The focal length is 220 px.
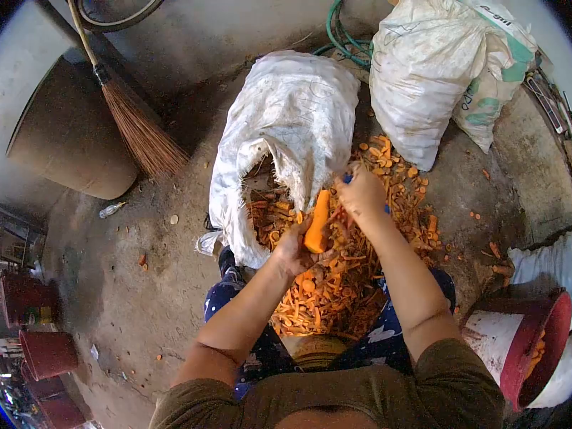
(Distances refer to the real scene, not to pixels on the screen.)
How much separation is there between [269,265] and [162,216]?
88.5cm

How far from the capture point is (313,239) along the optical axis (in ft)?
1.21

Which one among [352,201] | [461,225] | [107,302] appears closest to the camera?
[352,201]

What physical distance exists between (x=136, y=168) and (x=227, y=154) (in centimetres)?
65.7

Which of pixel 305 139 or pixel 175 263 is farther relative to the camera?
pixel 175 263

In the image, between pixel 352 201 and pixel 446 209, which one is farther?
pixel 446 209

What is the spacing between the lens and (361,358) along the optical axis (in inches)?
14.87

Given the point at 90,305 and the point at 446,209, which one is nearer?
the point at 446,209

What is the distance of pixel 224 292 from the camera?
0.42 metres

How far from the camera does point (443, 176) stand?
863mm

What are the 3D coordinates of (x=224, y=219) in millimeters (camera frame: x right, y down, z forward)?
(-253, 19, 882)

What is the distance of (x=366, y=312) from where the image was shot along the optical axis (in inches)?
28.77

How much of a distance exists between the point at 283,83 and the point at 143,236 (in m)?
1.01

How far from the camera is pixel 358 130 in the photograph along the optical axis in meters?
0.98

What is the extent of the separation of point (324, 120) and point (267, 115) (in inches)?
9.05

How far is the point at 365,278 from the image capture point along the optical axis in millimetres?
697

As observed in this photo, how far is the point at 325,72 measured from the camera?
2.524 feet

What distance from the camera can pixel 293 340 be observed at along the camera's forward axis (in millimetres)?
788

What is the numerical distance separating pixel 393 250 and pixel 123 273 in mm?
1280

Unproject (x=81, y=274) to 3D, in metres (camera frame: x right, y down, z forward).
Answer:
(-1.454, 0.420, 1.000)

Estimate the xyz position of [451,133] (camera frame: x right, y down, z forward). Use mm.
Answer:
(926, -456, 905)

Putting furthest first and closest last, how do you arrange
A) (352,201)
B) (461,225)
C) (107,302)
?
(107,302) > (461,225) > (352,201)

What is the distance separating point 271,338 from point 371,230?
292mm
